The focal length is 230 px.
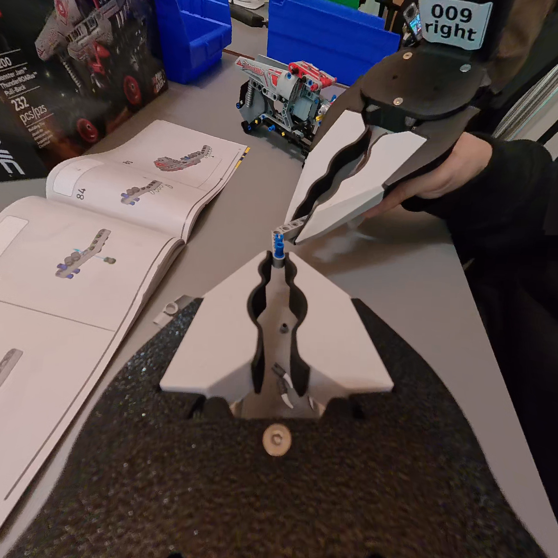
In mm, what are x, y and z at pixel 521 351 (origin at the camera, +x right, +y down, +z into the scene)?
(216, 65, 209)

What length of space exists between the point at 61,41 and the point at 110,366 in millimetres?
278

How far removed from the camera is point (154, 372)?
67 mm

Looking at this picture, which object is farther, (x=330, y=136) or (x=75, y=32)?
(x=75, y=32)

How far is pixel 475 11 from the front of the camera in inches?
5.04

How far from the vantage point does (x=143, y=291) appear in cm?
16.4

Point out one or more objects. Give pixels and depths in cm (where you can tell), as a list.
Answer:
- half-built truck [286, 99]: 29.2 cm
- blue pin [278, 244]: 13.8 cm
- blue bins [193, 39]

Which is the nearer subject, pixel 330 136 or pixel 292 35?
pixel 330 136

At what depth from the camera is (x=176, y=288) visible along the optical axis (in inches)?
7.26

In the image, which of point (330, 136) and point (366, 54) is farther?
point (366, 54)

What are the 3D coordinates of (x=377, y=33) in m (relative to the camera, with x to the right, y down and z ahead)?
(0.202, -0.502, 0.478)

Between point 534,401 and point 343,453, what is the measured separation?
240 millimetres

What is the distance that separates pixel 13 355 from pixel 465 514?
0.212m

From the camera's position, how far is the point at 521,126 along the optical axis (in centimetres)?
238.3

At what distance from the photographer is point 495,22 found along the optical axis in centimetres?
13.2

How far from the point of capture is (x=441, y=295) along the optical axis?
0.233 meters

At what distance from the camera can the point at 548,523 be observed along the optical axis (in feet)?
0.466

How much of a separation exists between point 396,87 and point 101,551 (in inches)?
9.40
